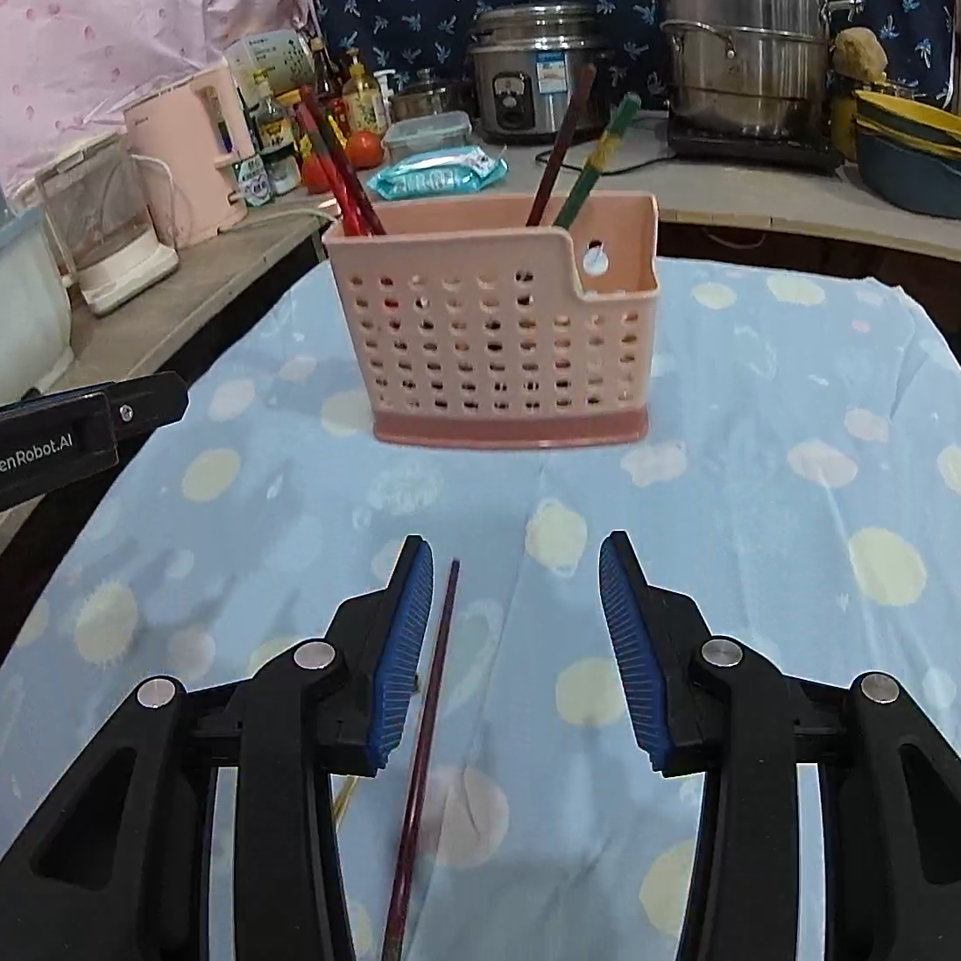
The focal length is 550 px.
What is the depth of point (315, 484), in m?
0.340
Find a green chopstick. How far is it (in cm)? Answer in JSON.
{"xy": [611, 138], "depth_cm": 22.2}
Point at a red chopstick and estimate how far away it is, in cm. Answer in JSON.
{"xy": [406, 878], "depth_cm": 16.2}
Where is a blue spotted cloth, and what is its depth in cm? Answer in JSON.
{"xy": [820, 478], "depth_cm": 29.7}
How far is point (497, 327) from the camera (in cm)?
30.0
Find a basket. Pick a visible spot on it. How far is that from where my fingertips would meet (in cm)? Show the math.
Where the fingertips would meet: pixel (520, 567), depth ≈ 12.9 cm
Basket: pixel (494, 332), depth ≈ 29.9 cm
Ahead = object depth − fingertip depth = 29.9 − 12.9 = 17.0 cm
Right of the fingertips ≈ -1.3 cm
Down from the fingertips ≈ -8.3 cm
Straight-line distance = √(ahead² + right² + down²) = √(17.0² + (-1.3)² + (-8.3)²) = 19.0 cm
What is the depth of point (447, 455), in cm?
34.9
